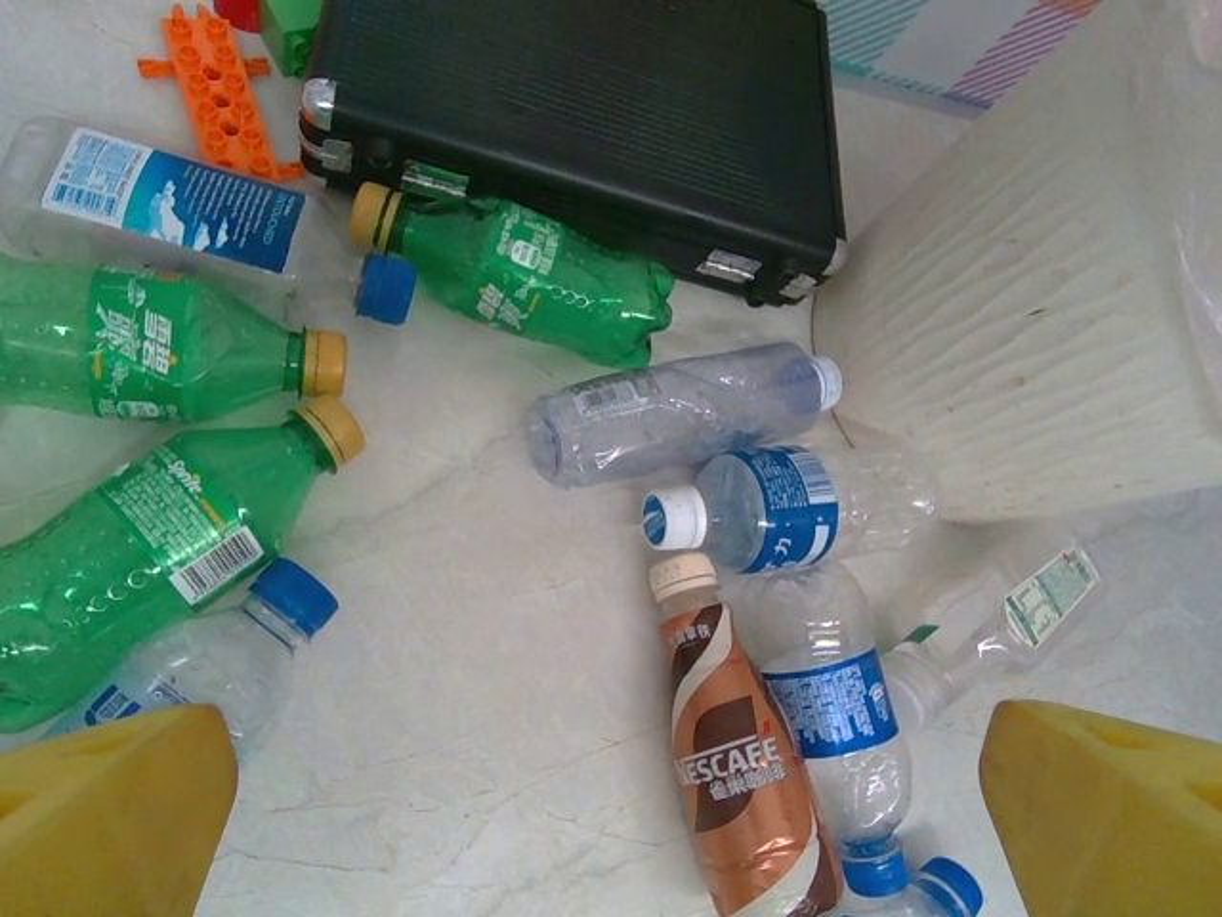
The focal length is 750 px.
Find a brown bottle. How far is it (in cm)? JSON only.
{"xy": [741, 774], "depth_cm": 32.0}
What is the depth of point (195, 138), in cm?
37.0
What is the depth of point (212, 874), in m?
0.285
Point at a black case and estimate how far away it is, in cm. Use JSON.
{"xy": [573, 96], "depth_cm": 38.6}
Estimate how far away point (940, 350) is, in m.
0.388
